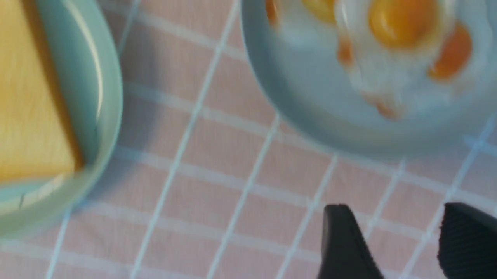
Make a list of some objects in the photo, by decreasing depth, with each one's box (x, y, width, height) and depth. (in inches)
- fried egg: [366, 0, 127, 119], 8.8 in
- light green plate: [241, 0, 256, 159], 8.4 in
- fried egg: [335, 0, 123, 98], 8.1 in
- fried egg: [266, 0, 71, 50], 7.9 in
- light green plate: [0, 0, 123, 238], 7.2 in
- bread slice: [0, 0, 83, 183], 6.7 in

